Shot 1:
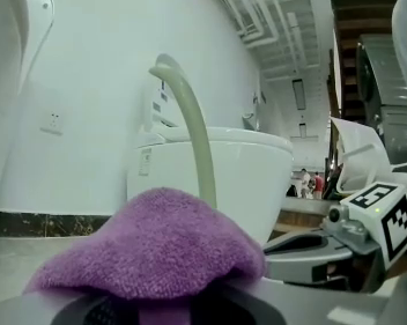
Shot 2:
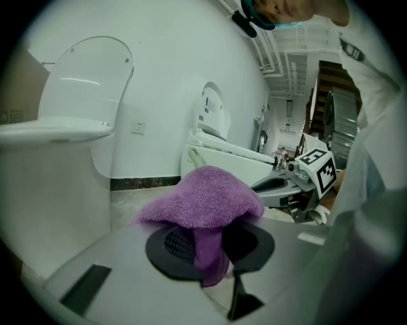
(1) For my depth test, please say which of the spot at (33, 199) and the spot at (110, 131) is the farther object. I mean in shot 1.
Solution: the spot at (110, 131)
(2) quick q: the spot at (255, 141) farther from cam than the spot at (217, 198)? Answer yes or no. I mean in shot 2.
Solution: yes
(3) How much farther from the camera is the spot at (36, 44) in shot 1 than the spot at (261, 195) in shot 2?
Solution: 10.7 cm
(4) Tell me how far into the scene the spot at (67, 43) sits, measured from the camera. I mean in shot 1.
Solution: 52.6 cm
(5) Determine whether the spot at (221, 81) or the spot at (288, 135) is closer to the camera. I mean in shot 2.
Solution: the spot at (221, 81)
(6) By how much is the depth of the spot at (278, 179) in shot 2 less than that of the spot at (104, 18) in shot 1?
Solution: 47.9 cm
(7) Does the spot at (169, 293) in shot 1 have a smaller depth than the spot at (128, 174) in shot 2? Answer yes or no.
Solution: yes
